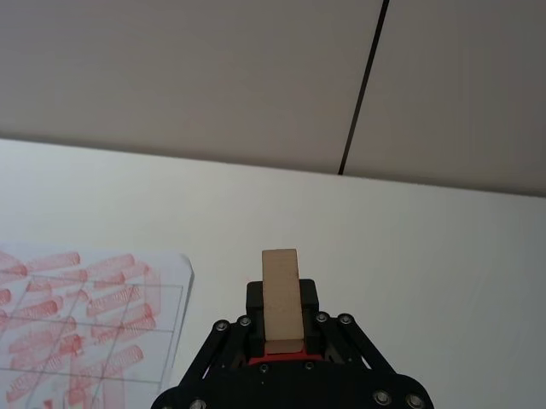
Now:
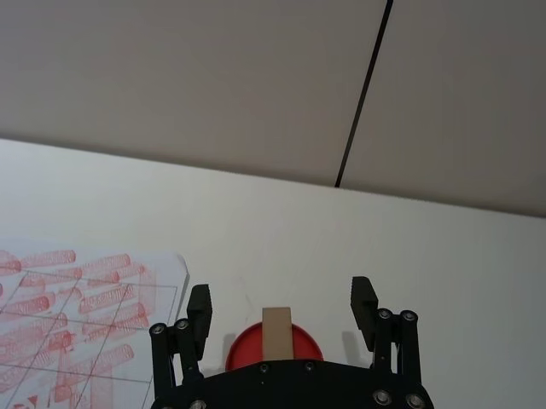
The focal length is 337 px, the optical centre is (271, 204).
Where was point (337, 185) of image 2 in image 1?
[340, 172]
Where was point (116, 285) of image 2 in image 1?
[122, 287]
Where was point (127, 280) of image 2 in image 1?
[132, 281]
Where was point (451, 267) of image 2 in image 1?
[458, 255]
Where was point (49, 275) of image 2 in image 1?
[55, 279]
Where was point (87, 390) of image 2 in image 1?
[100, 392]
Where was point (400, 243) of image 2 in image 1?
[406, 232]
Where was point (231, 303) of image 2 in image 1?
[237, 300]
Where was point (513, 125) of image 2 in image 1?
[524, 107]
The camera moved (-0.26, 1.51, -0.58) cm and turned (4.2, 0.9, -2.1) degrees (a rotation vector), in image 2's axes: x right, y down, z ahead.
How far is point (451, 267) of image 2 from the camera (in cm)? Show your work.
In image 1: (458, 255)
Lens distortion: small
With the camera's turn undone = (458, 255) rotated by (-4.2, -0.9, 2.1) degrees = (451, 287)
Parallax in y = 287 - 267 = 20 px
Pixels from centre = 287 - 204 = 83 px
Depth = (focal length · move down - pixels from centre · move ahead) / parallax = (337 · 1.51 - 83 · (-0.58)) / 20 = (508.87 - (-48.14)) / 20 = 557.01 / 20 = 27.9 cm
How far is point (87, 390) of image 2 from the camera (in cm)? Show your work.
In image 1: (100, 392)
Lens distortion: small
With the camera's turn undone = (100, 392) rotated by (-4.2, -0.9, 2.1) degrees = (78, 421)
Parallax in y = 421 - 390 = 31 px
Pixels from centre = 421 - 204 = 217 px
Depth = (focal length · move down - pixels from centre · move ahead) / parallax = (337 · 1.51 - 217 · (-0.58)) / 31 = (508.87 - (-125.86)) / 31 = 634.73 / 31 = 20.5 cm
